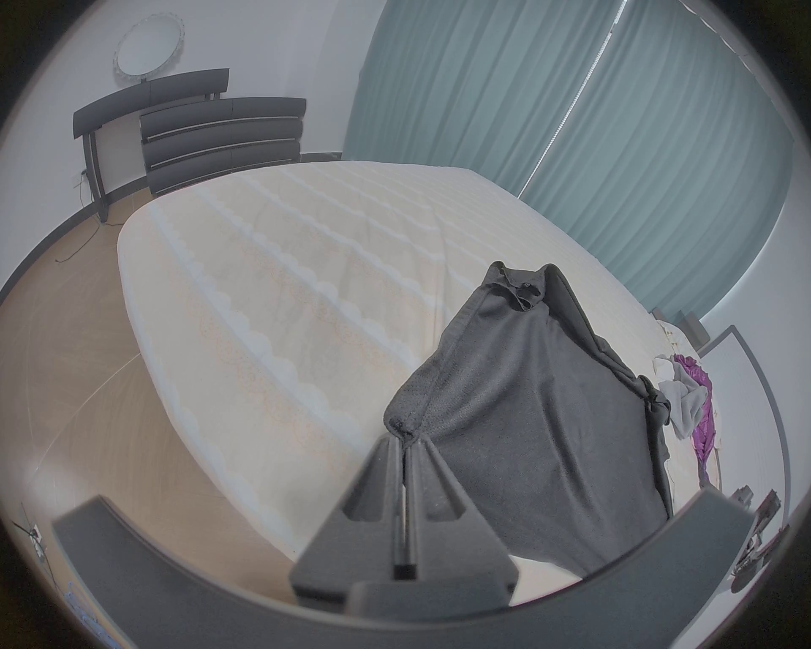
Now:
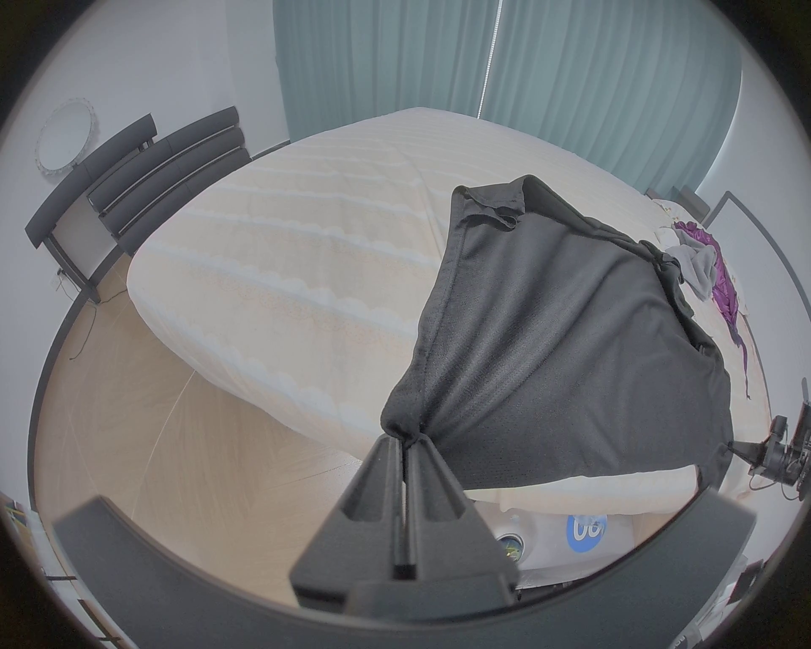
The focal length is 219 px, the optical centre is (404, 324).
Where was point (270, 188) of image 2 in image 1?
[289, 204]
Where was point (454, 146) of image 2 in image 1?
[488, 224]
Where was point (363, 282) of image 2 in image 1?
[335, 370]
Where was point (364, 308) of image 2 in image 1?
[324, 404]
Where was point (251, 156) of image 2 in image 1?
[301, 153]
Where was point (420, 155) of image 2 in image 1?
[452, 224]
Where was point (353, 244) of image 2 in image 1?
[342, 315]
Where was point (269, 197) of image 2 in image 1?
[283, 214]
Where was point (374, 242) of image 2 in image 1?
[366, 320]
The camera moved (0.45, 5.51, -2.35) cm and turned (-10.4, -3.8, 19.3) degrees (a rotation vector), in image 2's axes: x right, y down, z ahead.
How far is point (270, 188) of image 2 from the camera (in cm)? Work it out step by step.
In image 1: (289, 204)
Lens distortion: too large to triangulate
Depth: about 27.6 cm
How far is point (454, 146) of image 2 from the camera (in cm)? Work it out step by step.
In image 1: (488, 224)
Lens distortion: too large to triangulate
Depth: about 43.5 cm
